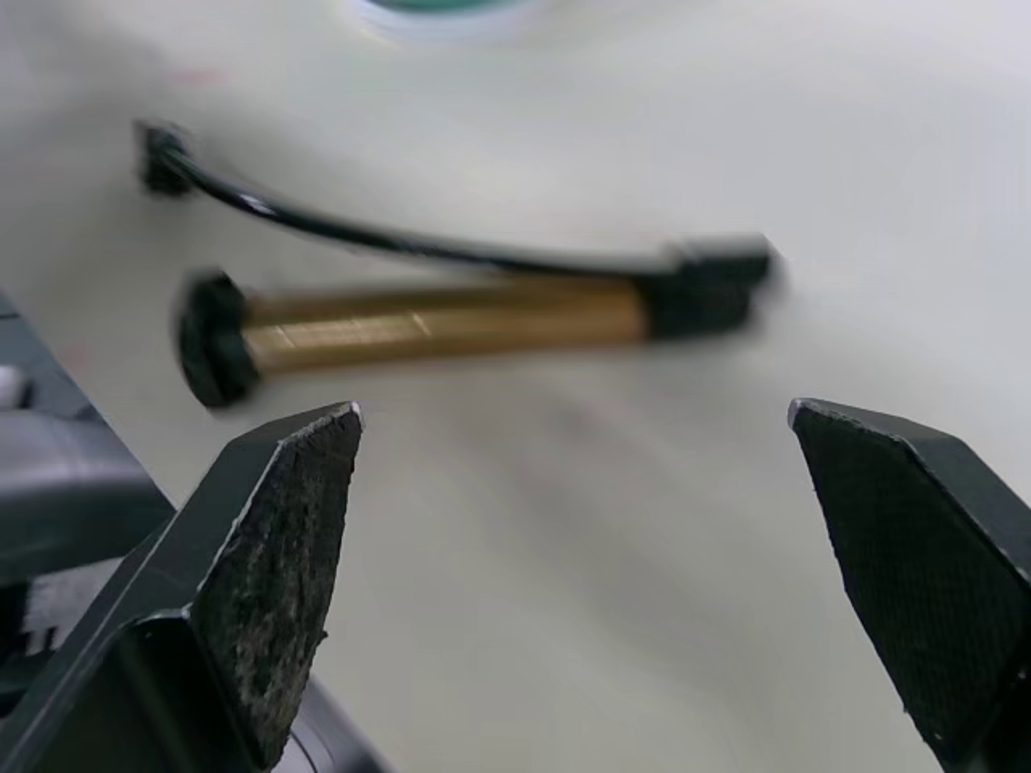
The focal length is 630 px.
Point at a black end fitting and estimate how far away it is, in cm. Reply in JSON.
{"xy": [216, 363], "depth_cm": 20.5}
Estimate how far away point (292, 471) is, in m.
0.074
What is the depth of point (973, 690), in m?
0.063
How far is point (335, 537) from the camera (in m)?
0.089
